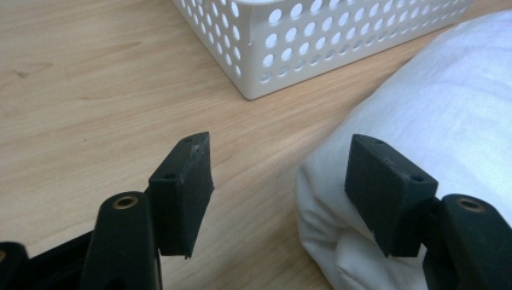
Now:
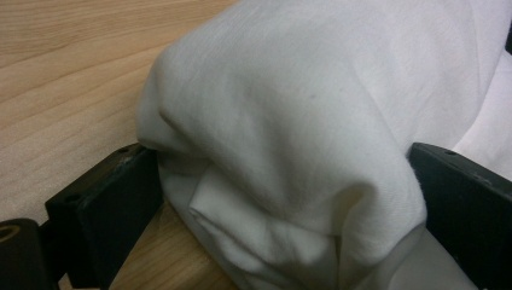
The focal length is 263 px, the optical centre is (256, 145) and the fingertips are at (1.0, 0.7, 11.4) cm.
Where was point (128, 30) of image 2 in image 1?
[263, 140]
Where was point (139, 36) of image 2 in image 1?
[270, 144]
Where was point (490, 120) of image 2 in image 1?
out of view
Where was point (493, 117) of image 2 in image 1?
out of view
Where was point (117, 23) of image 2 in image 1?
[255, 137]
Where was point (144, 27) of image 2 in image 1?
[272, 136]
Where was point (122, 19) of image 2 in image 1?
[258, 133]
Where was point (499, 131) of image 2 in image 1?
out of view
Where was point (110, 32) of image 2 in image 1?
[252, 143]
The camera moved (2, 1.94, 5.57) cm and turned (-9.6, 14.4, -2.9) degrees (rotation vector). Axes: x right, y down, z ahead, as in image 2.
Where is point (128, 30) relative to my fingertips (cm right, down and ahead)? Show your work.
Match in image 1: (263, 140)
Lens distortion: small
Corrected for the turn = (263, 140) rotated by (9.6, -14.4, 2.9) degrees = (197, 93)
Parallax in x = 197 − 128 = 69 px
Pixels from centre = 197 − 256 = -59 px
Depth = (focal length × move right − pixels from centre × move ahead) ÷ parallax = (263 × 2 − (-59) × 5.57) ÷ 69 = (526 − (-328.63)) ÷ 69 = 854.63 ÷ 69 = 12.4 cm
Right of the camera = (x − centre x) × depth ÷ focal length = (128 − 256) × 12.4 ÷ 263 = -6.0 cm
Down from the camera = (y − centre y) × depth ÷ focal length = (30 − 145) × 12.4 ÷ 263 = -5.4 cm
From the fingertips = (right, down, depth) − fingertips = (-6.0, -5.4, 12.4) − (1.0, 0.7, 11.4) = (-7.0, -6.1, 1.0) cm
Between the fingers? no
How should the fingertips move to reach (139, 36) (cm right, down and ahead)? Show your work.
Match in image 1: (270, 144)
Lens distortion: small
Corrected for the turn = (270, 144) rotated by (9.6, -14.4, 2.9) degrees = (204, 98)
Parallax in x = 204 − 139 = 65 px
Pixels from centre = 204 − 256 = -52 px
Depth = (focal length × move right − pixels from centre × move ahead) ÷ parallax = (263 × 2 − (-52) × 5.57) ÷ 65 = (526 − (-289.64)) ÷ 65 = 815.64 ÷ 65 = 12.5 cm
Right of the camera = (x − centre x) × depth ÷ focal length = (139 − 256) × 12.5 ÷ 263 = -5.6 cm
Down from the camera = (y − centre y) × depth ÷ focal length = (36 − 145) × 12.5 ÷ 263 = -5.2 cm
From the fingertips = (right, down, depth) − fingertips = (-5.6, -5.2, 12.5) − (1.0, 0.7, 11.4) = (-6.6, -5.9, 1.1) cm
Between the fingers? no
